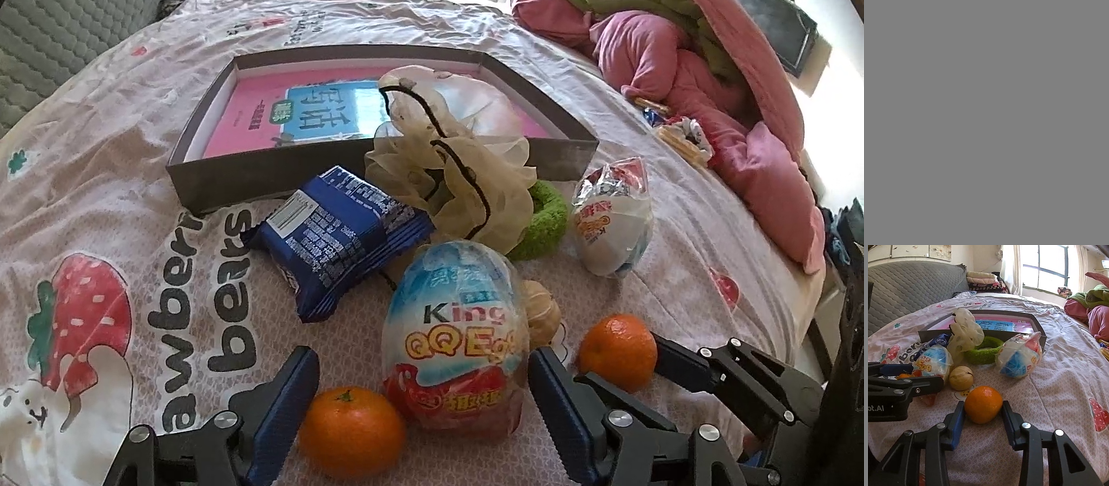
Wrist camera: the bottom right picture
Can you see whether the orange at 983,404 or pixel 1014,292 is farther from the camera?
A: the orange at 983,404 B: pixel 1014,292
B
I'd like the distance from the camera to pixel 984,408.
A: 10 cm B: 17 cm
A
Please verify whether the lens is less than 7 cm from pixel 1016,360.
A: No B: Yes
A
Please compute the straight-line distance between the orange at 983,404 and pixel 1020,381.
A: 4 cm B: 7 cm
B
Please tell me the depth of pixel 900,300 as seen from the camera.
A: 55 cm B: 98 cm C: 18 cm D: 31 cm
A
